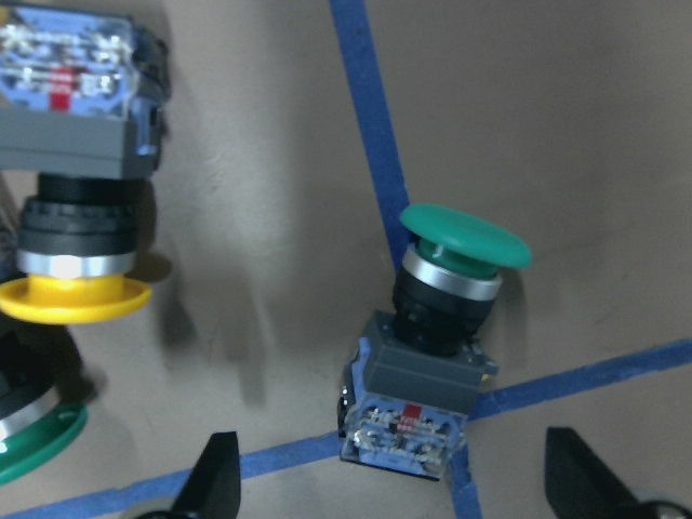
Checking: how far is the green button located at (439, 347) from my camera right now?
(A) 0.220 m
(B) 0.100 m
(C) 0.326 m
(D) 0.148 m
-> D
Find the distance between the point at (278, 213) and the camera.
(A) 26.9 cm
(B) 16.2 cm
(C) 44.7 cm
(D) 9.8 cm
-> B
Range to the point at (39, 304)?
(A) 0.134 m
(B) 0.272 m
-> A
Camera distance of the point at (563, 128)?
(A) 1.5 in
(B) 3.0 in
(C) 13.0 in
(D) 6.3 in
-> D
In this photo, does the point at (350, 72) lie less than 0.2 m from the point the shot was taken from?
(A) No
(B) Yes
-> B
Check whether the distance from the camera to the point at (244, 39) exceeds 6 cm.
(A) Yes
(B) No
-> A
